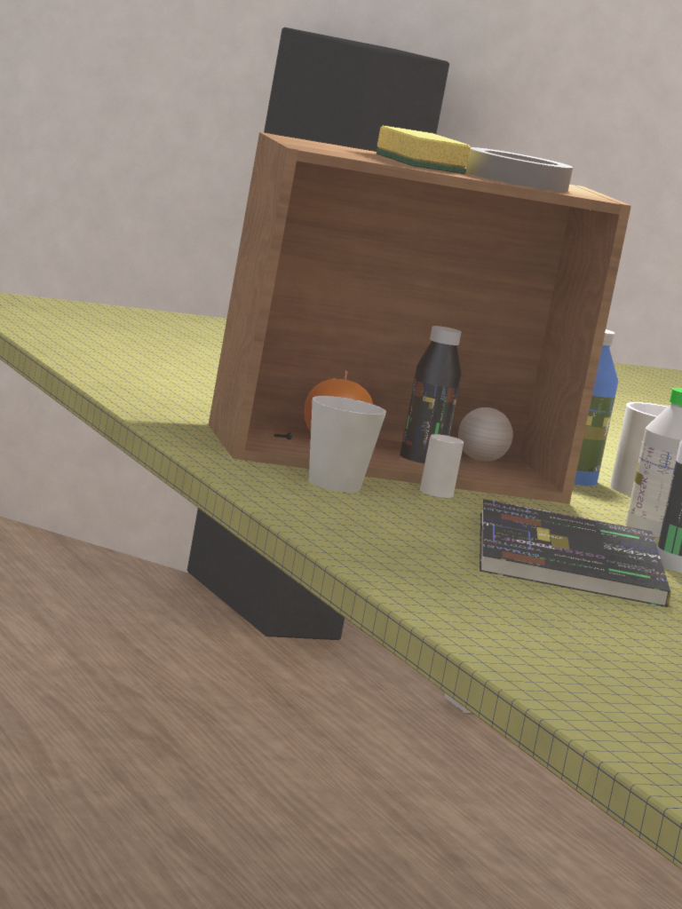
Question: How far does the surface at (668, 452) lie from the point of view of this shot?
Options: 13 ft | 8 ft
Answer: 8 ft

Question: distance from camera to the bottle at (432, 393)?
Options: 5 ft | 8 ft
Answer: 8 ft

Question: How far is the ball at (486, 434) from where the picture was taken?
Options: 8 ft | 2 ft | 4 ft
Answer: 8 ft

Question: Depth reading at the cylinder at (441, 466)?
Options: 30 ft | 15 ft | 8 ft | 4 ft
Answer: 8 ft

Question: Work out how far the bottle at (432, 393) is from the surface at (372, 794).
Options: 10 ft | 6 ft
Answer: 6 ft

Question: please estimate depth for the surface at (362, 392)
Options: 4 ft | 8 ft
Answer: 8 ft

